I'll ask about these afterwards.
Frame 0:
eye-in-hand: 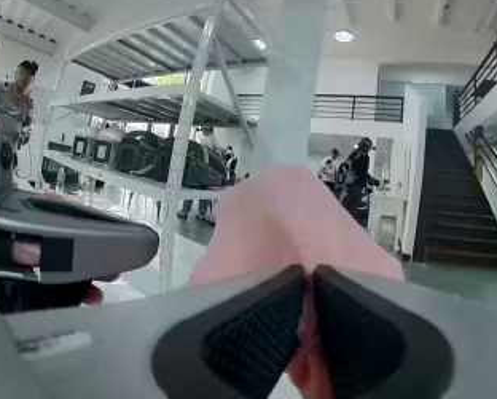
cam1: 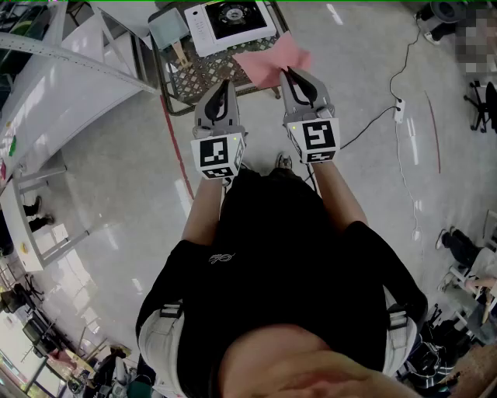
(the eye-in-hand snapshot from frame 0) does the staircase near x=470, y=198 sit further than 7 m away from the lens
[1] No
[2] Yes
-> 1
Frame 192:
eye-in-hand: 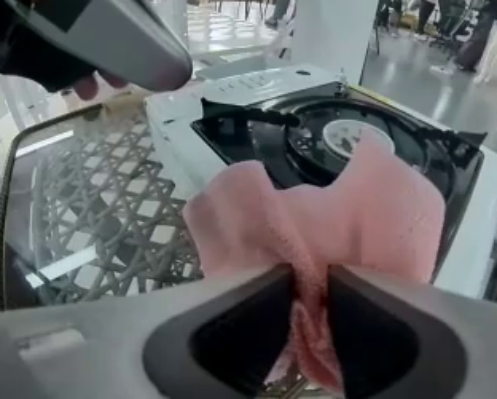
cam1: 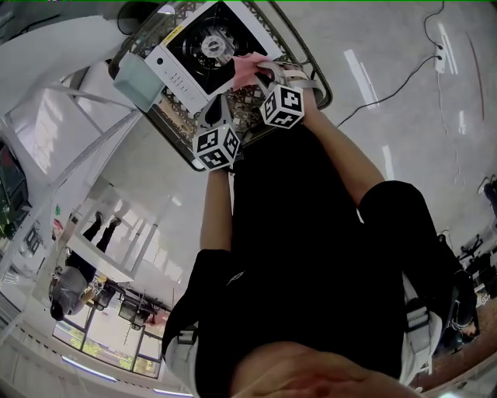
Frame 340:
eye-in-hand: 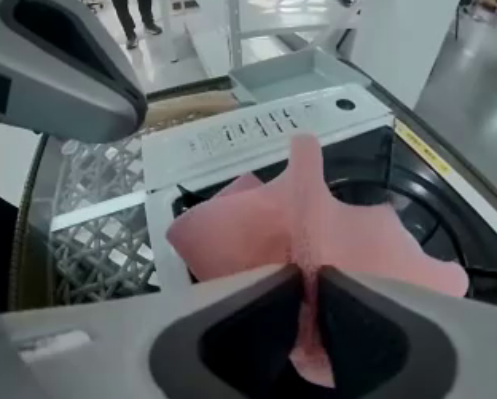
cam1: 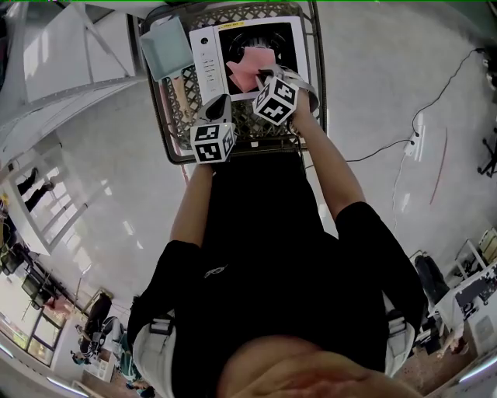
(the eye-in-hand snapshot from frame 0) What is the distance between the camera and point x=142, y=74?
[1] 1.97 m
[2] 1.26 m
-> 1
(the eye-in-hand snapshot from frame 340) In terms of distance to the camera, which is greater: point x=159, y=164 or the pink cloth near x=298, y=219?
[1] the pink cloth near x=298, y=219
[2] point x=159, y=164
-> 2
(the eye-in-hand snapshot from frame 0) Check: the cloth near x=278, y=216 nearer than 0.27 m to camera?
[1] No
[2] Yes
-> 2
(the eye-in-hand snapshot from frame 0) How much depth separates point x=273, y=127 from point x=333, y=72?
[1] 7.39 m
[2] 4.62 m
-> 2
